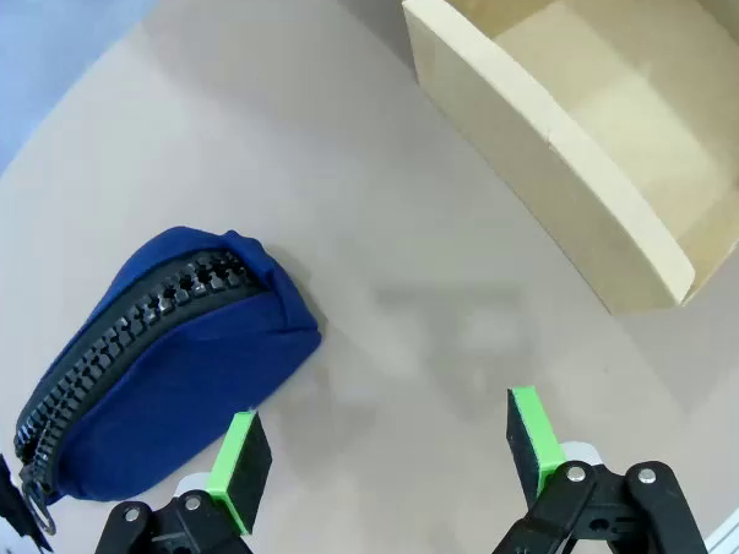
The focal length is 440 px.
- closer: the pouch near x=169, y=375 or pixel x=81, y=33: The pouch near x=169, y=375.
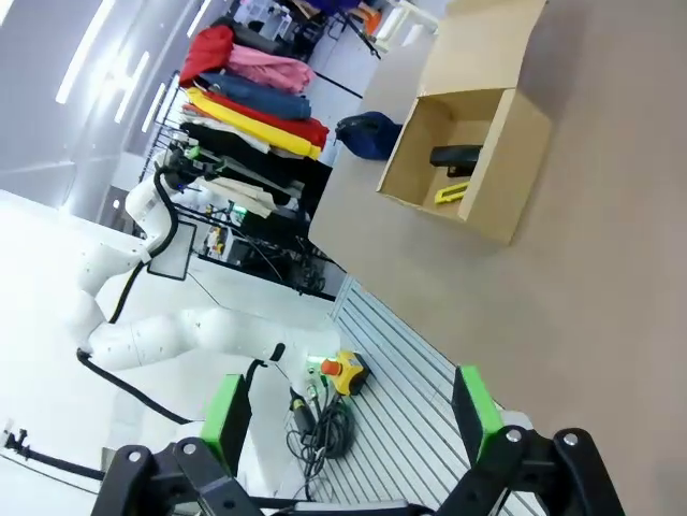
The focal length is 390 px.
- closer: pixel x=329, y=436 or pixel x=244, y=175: Pixel x=329, y=436.
